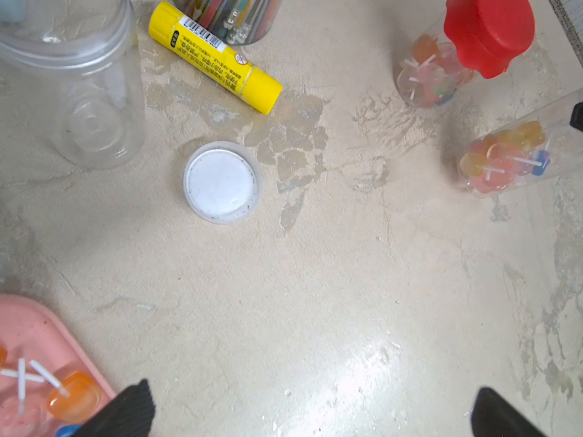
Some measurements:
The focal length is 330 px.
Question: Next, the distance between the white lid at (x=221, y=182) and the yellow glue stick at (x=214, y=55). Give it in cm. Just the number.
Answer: 8.2

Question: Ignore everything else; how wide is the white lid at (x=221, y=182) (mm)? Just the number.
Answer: 53

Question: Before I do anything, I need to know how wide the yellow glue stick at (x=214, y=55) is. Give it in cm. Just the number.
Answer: 2.5

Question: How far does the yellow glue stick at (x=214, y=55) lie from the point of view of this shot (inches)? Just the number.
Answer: 9.1

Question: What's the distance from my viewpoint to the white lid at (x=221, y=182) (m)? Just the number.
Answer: 0.240

